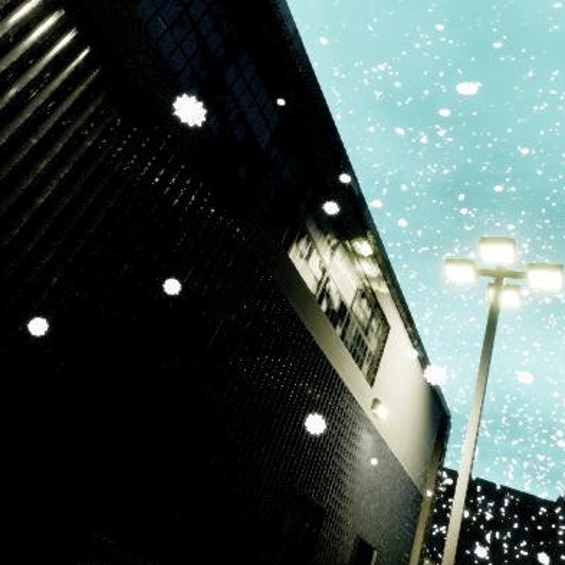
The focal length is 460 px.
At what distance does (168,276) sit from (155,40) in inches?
94.4

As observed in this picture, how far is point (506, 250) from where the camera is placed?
10.8m

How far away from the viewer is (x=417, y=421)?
12.9m

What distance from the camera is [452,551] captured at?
880 centimetres

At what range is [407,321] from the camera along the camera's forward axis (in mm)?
11164

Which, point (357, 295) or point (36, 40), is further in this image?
point (357, 295)

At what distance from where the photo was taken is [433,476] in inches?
558

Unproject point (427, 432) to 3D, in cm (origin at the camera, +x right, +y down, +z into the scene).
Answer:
(404, 418, 1384)

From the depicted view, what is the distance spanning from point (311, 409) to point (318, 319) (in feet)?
4.71

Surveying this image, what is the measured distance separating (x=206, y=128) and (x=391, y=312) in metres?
6.87

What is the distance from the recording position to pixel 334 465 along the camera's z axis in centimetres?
857

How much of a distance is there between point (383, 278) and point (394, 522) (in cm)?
619

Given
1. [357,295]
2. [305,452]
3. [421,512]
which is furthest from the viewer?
[421,512]

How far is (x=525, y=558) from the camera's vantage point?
143ft

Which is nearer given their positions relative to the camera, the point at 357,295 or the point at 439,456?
the point at 357,295

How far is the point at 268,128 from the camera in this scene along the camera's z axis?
6.19m

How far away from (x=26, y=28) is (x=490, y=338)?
34.2ft

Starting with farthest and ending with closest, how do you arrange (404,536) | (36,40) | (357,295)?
(404,536) → (357,295) → (36,40)

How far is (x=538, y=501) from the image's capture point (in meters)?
44.7

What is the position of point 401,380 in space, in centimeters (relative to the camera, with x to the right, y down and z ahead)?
(279, 228, 1150)

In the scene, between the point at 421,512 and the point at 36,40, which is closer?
the point at 36,40

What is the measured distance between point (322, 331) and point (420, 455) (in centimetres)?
748

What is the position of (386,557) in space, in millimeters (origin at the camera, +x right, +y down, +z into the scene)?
(2340, 6342, 11463)
